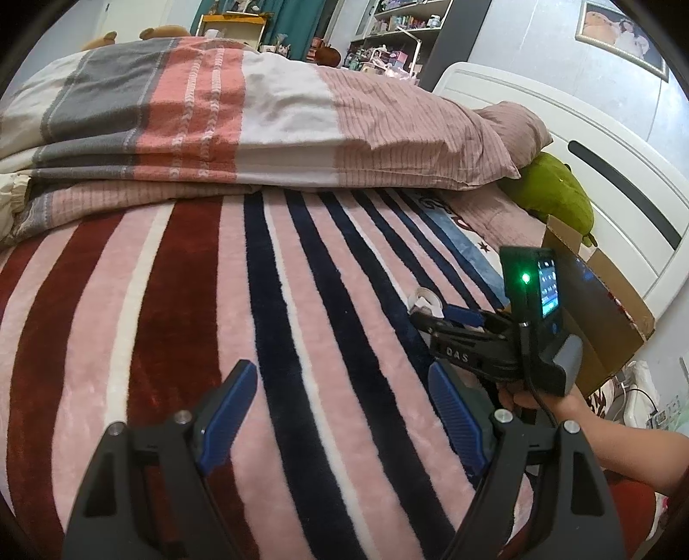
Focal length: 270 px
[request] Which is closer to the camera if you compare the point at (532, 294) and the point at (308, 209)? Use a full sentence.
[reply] Between the point at (308, 209) and the point at (532, 294), the nearer to the camera turns out to be the point at (532, 294).
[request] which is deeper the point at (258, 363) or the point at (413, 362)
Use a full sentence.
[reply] As for the point at (258, 363) and the point at (413, 362), the farther away is the point at (413, 362).
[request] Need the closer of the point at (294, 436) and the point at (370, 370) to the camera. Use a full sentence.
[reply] Between the point at (294, 436) and the point at (370, 370), the one that comes first in depth is the point at (294, 436).
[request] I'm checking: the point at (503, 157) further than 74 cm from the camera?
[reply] Nope
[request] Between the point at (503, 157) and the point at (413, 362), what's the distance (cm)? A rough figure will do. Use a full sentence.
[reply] The actual distance between the point at (503, 157) and the point at (413, 362) is close to 50 cm.
